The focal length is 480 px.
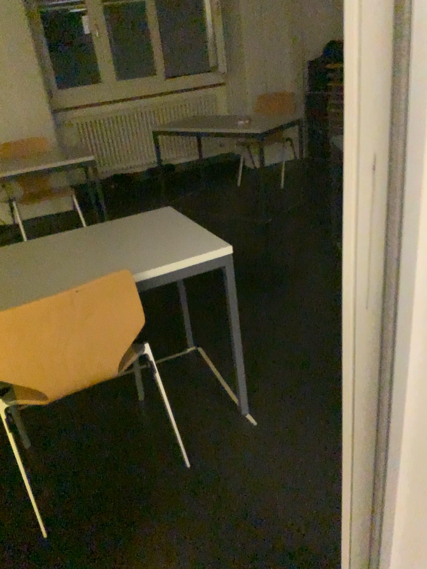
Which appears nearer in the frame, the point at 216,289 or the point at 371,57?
the point at 371,57

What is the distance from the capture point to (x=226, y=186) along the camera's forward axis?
192 inches

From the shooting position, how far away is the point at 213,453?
1730 millimetres

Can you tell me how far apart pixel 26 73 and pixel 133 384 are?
3.39 m

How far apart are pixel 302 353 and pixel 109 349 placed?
1.08 meters

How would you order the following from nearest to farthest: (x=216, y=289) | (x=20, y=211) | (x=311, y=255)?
(x=216, y=289) → (x=311, y=255) → (x=20, y=211)

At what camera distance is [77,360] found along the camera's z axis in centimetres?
138

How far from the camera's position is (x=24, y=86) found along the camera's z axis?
4.29 m

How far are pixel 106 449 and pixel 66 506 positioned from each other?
26 centimetres

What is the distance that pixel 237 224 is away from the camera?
396 centimetres

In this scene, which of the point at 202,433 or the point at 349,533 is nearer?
the point at 349,533

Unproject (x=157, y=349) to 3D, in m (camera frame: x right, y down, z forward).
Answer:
(-0.27, 0.35, 2.38)

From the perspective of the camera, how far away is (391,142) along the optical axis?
1.64 ft

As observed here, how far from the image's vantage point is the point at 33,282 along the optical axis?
146 cm

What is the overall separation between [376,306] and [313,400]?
4.67 ft

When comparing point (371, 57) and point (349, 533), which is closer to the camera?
point (371, 57)

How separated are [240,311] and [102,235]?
105cm

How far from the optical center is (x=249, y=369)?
7.13ft

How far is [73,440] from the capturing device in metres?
1.87

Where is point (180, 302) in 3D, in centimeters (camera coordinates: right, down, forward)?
(-17, 12, 244)

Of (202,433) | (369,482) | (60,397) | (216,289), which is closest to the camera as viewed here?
(369,482)

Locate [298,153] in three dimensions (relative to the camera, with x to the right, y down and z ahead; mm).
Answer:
(846, -1237, 4703)

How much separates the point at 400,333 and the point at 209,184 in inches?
175
